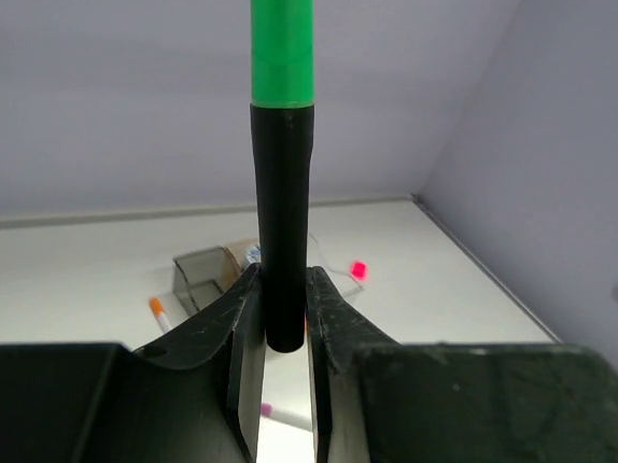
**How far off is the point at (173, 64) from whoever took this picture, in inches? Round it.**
Approx. 24 in

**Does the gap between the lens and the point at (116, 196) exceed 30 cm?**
Yes

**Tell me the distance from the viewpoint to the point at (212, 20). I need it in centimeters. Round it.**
Approx. 60 cm

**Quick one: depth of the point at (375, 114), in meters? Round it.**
Approx. 0.87 m

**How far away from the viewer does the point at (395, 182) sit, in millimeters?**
Approx. 1048 mm

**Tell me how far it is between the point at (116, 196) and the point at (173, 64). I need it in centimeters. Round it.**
Approx. 25 cm

